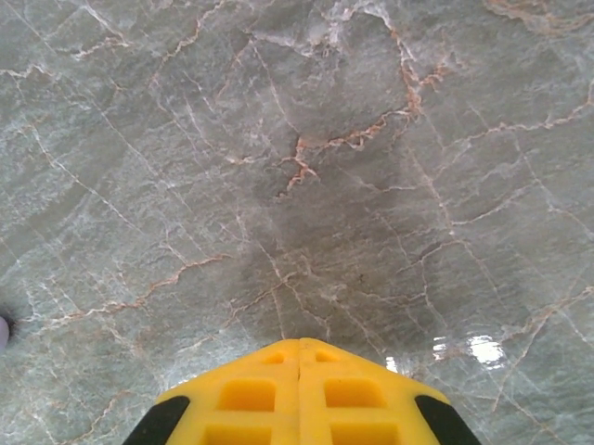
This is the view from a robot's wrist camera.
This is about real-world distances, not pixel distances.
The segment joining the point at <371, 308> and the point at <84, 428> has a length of 3.9 in.
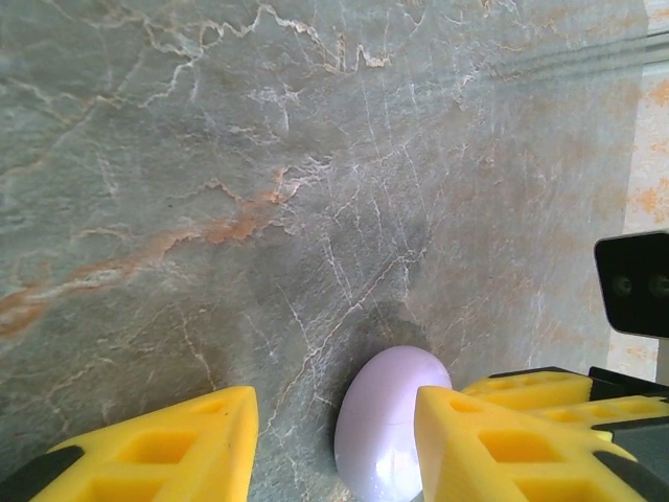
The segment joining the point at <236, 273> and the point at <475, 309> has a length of 5.5 in.
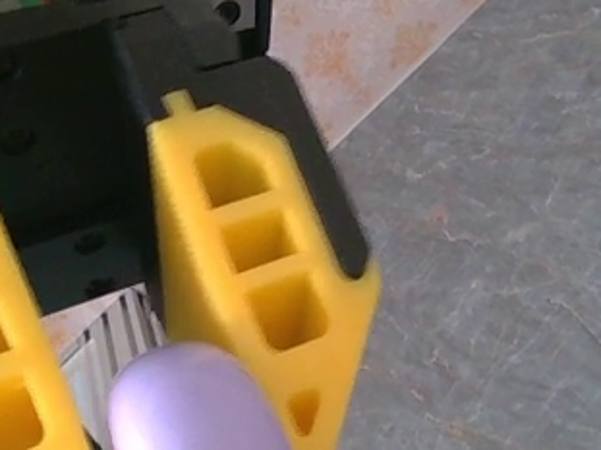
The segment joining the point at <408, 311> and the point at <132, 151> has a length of 17.2 in.
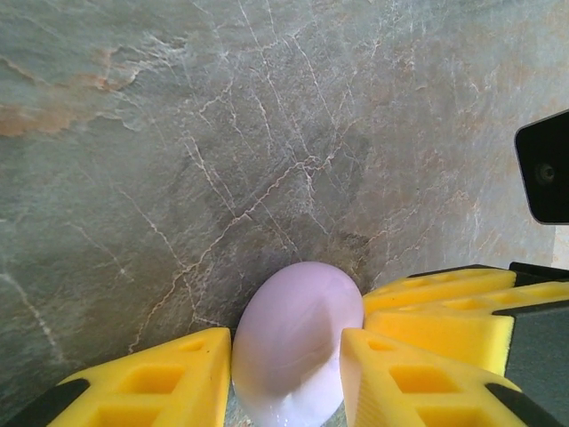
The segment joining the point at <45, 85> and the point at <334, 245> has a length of 3.8 in.
